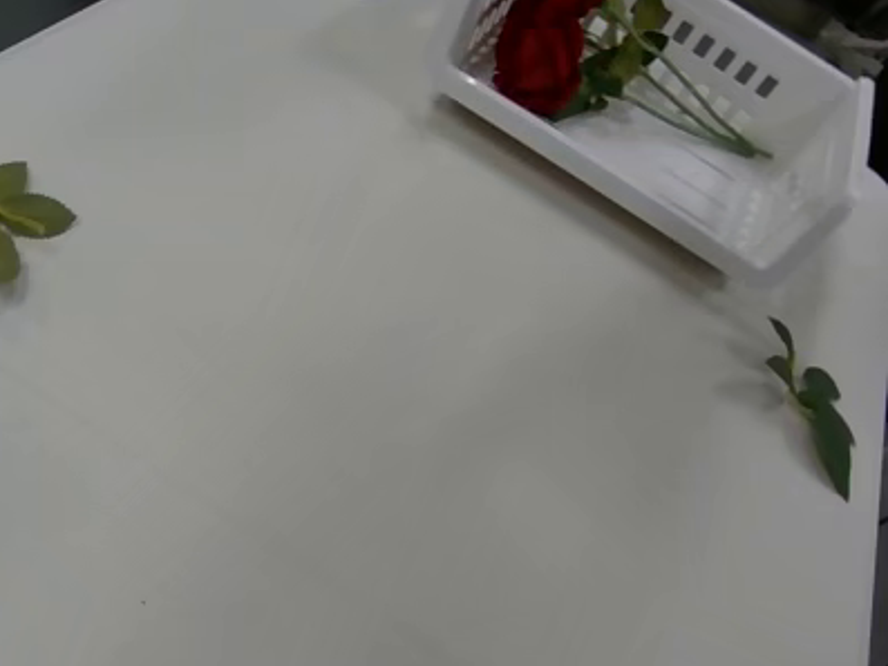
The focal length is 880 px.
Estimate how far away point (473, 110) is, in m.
0.75
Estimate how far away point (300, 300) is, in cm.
57.9
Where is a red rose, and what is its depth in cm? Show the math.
Position in the image: (531, 68)
Edge pixels: (497, 51), (580, 73)
Apparent size = sqrt((580 - 497)^2 + (73 - 51)^2) = 86 px
Real size: about 7.5 cm
Depth = focal length * real size / apparent size = 880 * 7.5 / 86 = 76.7 cm
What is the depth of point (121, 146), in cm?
60.1
